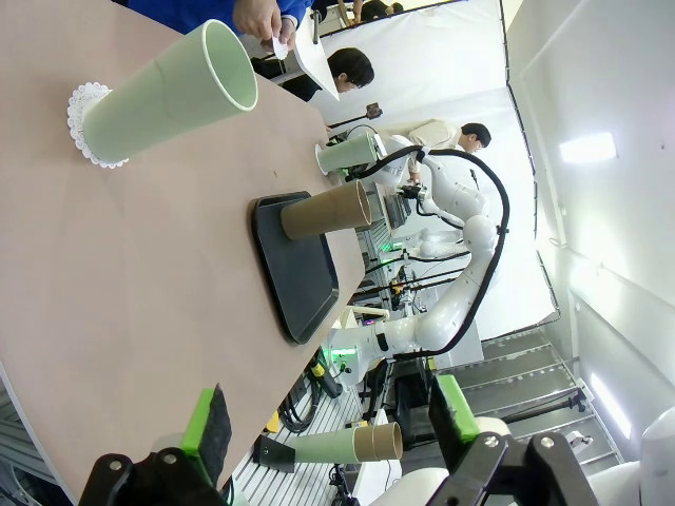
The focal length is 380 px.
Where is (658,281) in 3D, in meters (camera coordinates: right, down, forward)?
(2.268, 0.178, 1.980)

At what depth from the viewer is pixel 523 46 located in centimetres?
299.6

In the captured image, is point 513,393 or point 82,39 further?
point 513,393

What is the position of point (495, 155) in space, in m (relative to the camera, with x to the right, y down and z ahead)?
(1.458, -0.917, 3.183)

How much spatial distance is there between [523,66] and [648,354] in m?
2.88

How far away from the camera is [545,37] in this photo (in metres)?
2.53

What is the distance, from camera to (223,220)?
1.708 ft

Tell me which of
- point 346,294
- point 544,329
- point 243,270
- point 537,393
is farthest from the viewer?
point 544,329

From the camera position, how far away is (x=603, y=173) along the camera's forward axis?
95.87 inches

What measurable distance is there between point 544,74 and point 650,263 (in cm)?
189.2

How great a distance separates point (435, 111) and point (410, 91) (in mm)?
273

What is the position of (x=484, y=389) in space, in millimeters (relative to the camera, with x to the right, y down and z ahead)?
(1825, 1615, 4218)

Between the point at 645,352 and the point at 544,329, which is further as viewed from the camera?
the point at 544,329

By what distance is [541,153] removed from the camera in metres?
3.38

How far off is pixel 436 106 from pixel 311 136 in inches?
91.91

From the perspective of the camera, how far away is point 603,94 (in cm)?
207.0

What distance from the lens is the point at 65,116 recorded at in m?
0.28

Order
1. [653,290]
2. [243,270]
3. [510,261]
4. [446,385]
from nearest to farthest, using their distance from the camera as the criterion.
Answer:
[446,385], [243,270], [653,290], [510,261]

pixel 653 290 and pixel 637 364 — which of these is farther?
pixel 637 364

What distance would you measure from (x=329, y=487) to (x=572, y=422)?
10.845 ft

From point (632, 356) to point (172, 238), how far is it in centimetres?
352.6

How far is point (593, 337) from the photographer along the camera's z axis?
3.28 m

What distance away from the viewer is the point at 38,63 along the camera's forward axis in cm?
24.1
